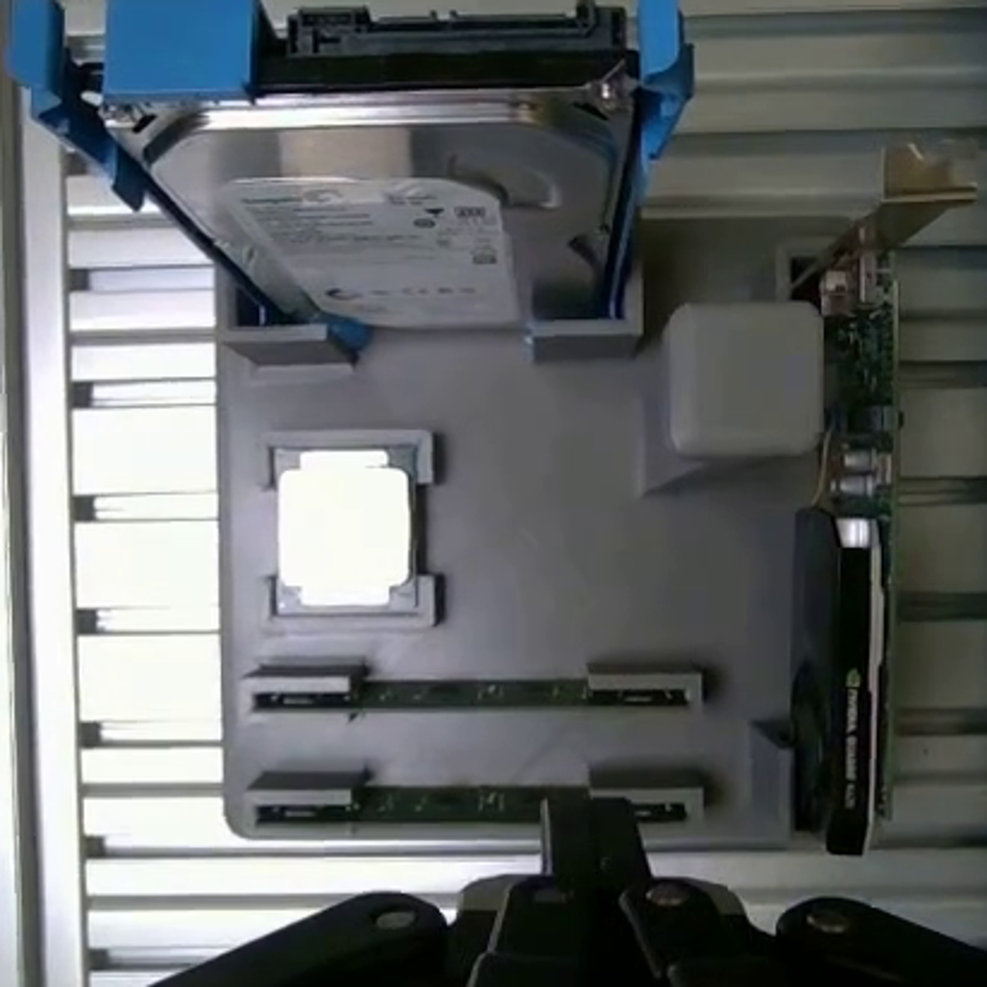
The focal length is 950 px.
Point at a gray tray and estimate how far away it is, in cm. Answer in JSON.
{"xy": [517, 575], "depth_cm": 31.6}
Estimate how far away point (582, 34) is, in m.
0.166
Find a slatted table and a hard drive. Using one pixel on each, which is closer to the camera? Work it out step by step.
Slatted table: at (133, 908), depth ≈ 33.2 cm
Hard drive: at (383, 234), depth ≈ 22.7 cm
Comparison: 22.7 < 33.2
Closer: hard drive
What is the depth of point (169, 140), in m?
0.180
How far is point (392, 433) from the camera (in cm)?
30.6
